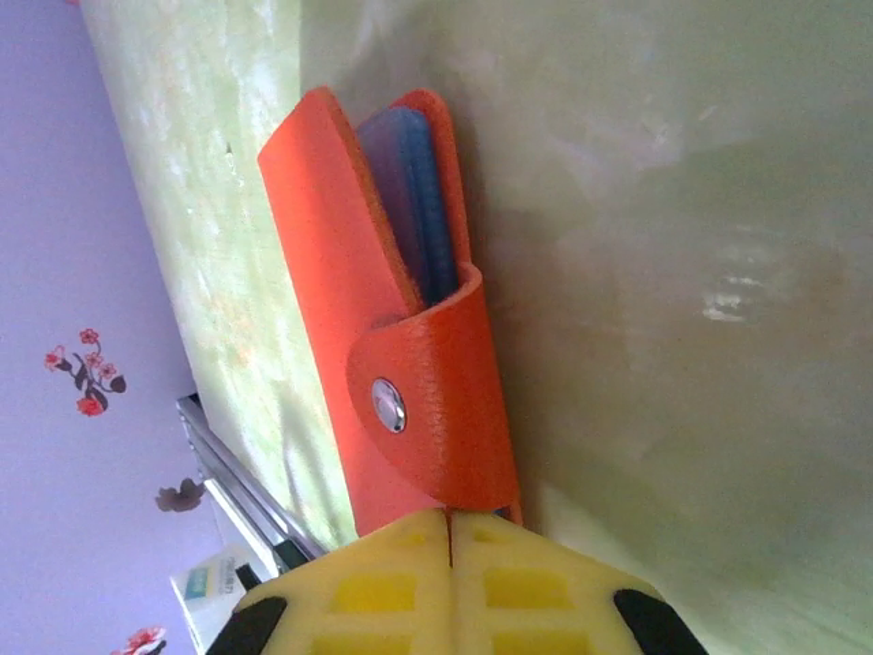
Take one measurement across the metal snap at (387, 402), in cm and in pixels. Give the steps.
True span ~ 1.0 cm
Opposite edges: (380, 379), (398, 433)
Span in the image = sqrt((398 - 380)**2 + (433 - 379)**2) = 57 px
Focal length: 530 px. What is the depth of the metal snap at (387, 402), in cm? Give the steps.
Depth = focal length * true span / span in the image = 530 * 1.0 / 57 = 9.3 cm
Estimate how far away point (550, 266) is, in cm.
8.8
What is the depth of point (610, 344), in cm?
8.3
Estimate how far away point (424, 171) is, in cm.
9.1
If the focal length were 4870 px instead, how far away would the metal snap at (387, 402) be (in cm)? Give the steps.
Depth = focal length * true span / span in the image = 4870 * 1.0 / 57 = 85.4 cm
